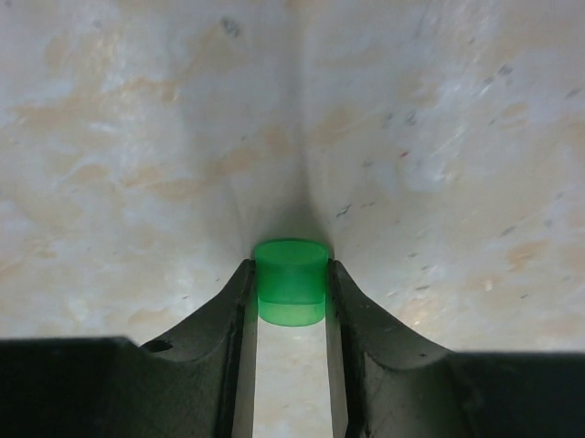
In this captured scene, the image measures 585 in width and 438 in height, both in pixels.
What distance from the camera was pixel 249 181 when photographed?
0.133 m

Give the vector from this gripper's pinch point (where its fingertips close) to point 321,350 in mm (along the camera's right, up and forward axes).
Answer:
(13, -42, 33)

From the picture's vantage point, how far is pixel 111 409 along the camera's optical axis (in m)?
0.037

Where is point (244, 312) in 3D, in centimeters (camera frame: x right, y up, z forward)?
(-1.2, -2.3, 9.7)

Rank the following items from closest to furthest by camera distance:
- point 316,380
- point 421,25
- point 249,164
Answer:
point 421,25 < point 249,164 < point 316,380

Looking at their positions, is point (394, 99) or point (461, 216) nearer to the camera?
point (394, 99)

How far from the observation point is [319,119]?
12.0 centimetres

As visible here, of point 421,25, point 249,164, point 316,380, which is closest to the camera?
point 421,25

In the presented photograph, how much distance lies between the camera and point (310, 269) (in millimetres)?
137

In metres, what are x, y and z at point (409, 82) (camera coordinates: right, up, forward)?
(0.034, 0.039, 0.113)

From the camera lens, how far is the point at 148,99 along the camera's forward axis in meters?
0.119

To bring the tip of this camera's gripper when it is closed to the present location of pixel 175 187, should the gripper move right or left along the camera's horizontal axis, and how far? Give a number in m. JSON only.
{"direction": "left", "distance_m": 0.040}

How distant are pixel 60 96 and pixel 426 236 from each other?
0.424 ft

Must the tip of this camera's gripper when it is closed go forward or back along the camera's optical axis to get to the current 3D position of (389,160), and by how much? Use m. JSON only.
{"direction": "back", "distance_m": 0.022}

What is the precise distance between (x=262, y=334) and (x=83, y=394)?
150 mm

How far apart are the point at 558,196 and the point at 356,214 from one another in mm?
68

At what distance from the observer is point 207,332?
0.081 metres

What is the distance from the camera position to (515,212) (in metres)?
0.137

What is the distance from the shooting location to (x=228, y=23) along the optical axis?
0.106 metres

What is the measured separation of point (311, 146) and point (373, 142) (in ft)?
0.064

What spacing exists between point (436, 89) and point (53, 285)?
0.538 feet

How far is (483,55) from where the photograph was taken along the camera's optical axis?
10.8 cm

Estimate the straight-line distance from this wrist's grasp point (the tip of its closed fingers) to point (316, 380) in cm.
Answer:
7.8

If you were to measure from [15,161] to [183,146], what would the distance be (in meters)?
0.058

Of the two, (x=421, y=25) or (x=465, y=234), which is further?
(x=465, y=234)

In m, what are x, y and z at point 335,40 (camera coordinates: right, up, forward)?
(0.012, 0.049, 0.108)
